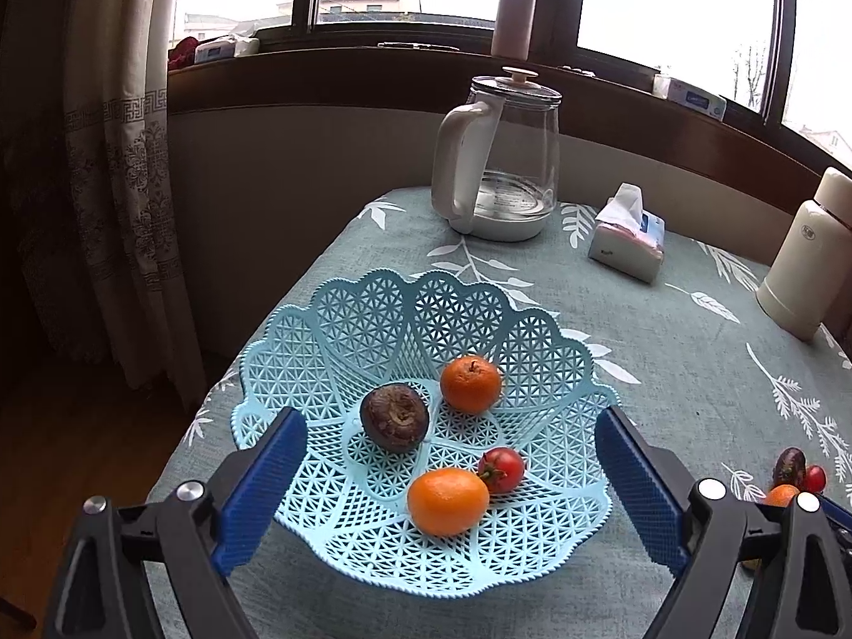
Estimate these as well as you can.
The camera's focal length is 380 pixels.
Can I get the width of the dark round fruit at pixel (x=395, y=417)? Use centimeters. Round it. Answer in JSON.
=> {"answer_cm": 4}
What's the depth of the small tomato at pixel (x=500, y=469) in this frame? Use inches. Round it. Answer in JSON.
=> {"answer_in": 8}
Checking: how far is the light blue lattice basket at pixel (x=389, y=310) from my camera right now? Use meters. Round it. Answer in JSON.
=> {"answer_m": 0.27}
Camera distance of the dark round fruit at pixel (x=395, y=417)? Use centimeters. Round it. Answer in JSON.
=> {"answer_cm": 21}
